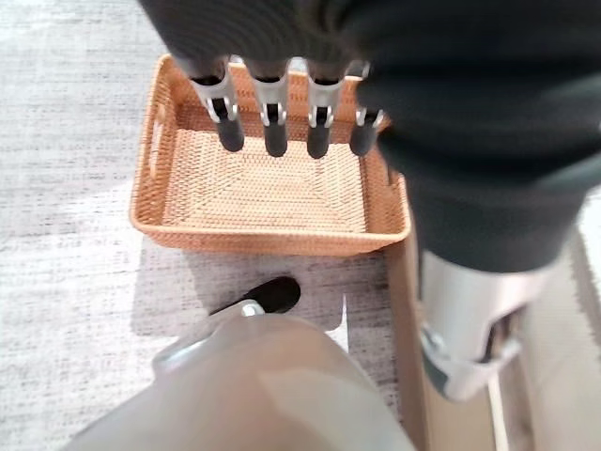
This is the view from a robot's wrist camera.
The photo places pixel column 302, row 162 at a depth of 60 cm.
The camera is separated from pixel column 109, row 95 by 66 cm.
Seen from the camera, pixel column 22, row 273 lies further off than pixel column 482, row 37 by about 46 cm.
